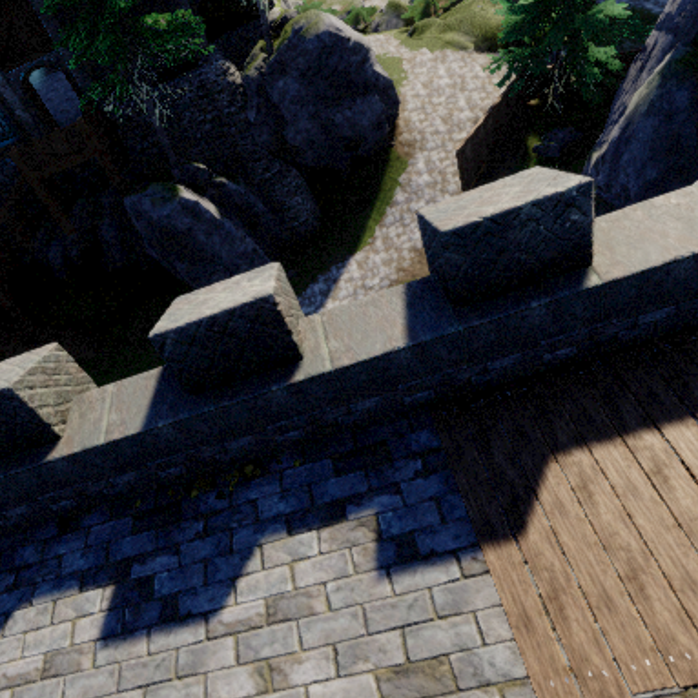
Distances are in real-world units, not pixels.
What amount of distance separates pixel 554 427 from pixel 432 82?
2608cm

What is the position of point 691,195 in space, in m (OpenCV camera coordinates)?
(3.36, -1.53, 6.37)

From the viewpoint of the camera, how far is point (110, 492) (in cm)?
683

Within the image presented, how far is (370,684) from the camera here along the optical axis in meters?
4.98

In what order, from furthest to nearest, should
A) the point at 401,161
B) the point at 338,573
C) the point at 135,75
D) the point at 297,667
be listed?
the point at 401,161, the point at 135,75, the point at 338,573, the point at 297,667

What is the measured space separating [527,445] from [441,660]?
2.19m

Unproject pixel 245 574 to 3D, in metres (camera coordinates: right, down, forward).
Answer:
(-1.09, 2.32, 5.91)

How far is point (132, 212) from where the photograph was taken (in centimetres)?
2276

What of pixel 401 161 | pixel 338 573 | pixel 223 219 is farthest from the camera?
pixel 401 161

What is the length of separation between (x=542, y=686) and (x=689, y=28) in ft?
65.0

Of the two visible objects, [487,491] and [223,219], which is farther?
[223,219]

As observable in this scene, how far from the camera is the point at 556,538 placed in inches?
214

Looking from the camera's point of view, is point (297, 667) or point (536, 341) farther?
point (536, 341)

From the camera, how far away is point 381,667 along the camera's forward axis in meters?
5.06

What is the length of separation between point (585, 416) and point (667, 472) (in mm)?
846

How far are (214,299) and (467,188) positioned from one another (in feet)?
66.8

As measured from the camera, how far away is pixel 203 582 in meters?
5.96

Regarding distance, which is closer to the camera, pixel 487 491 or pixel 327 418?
pixel 487 491

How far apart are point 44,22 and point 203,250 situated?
1030 centimetres

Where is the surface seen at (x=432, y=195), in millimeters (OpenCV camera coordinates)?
(3296, -6339, 24840)

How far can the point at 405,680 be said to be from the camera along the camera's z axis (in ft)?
16.3

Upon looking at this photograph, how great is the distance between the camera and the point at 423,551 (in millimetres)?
5648

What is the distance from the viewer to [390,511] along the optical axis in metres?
5.99
